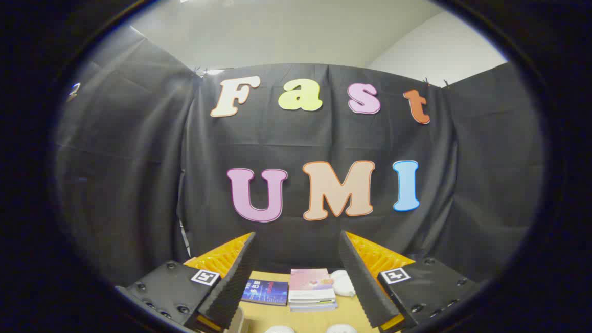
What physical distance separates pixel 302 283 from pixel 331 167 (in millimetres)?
616

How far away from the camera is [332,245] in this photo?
29.86 inches

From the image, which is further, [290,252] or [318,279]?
[290,252]

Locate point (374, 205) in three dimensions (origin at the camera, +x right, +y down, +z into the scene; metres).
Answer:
(0.398, 0.226, 0.767)

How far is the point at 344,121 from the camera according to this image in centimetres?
84.7

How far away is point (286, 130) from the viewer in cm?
86.8

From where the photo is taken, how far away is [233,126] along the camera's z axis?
91.2 centimetres

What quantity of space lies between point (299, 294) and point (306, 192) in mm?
538

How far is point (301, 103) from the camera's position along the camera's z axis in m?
0.891

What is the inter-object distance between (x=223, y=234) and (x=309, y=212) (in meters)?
0.523

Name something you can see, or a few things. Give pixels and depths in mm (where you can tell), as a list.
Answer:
- bench (304, 323)
- dark blue book (265, 291): 479 mm

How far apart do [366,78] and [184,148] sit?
1.277 metres

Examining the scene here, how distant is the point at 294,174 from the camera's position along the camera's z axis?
830 mm

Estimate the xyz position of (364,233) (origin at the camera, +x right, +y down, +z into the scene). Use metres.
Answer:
(0.347, 0.393, 0.746)

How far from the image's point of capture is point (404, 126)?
81.1 cm

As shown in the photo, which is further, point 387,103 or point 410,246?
point 387,103

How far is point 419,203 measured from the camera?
2.408 ft

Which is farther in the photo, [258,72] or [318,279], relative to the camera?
[258,72]
